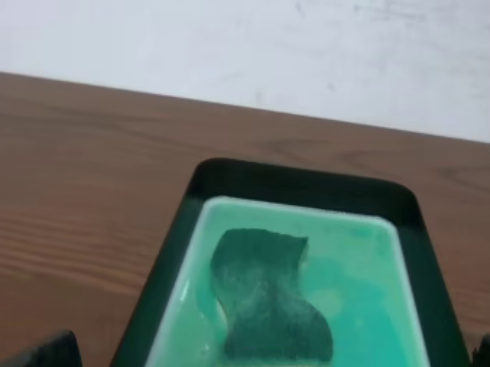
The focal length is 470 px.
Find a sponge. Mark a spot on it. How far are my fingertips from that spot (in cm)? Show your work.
Where the fingertips would meet: pixel (273, 357), depth ~ 9.5 cm
Sponge: pixel (276, 357), depth ~ 25.2 cm
Forward = object depth - fingertip depth = 25.2 - 9.5 = 15.7 cm
Right of the fingertips ~ 0.0 cm
Down from the fingertips ~ 5.6 cm
Distance = sqrt(forward**2 + right**2 + down**2) = sqrt(15.7**2 + 0.0**2 + 5.6**2) = 16.7 cm
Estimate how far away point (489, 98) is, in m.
0.576
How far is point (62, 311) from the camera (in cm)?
30.1
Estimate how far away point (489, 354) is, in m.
0.089
